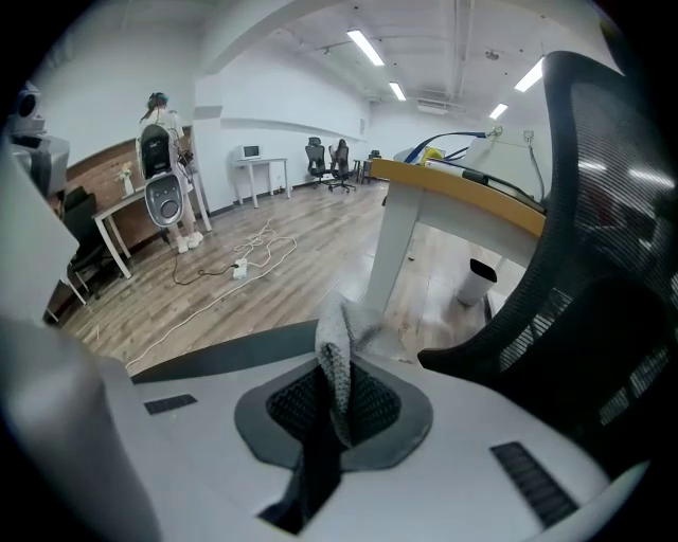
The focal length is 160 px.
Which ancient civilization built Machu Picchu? Machu Picchu was built by the Inca.
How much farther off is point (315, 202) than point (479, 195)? About 251cm
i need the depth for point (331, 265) About 128cm
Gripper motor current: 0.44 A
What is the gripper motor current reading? 0.44 A
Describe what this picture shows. A wide-angle view of a bright room shows a grey cloth held in a gripper, with desks, office chairs, a white cable on the floor and a person standing at a table on the left.
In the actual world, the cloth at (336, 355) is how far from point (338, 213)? About 237cm
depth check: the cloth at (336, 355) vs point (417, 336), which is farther Point (417, 336)
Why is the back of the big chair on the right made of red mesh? It isn't red; the mesh is black.
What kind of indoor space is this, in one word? Office
